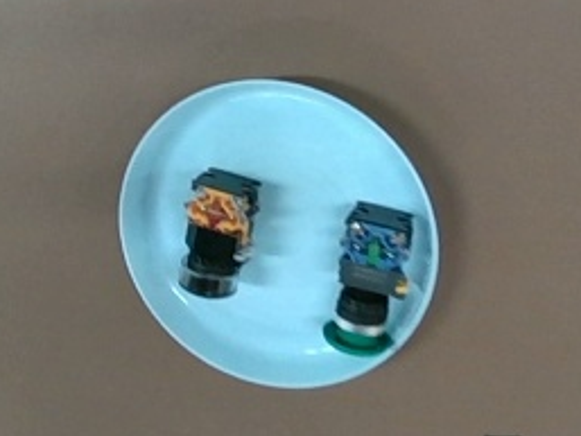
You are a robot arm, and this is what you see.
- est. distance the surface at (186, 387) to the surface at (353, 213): 17.8 centimetres
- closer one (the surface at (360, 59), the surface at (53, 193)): The surface at (360, 59)
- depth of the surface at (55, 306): 57.7 centimetres
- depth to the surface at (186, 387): 57.2 centimetres
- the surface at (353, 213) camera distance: 47.4 centimetres
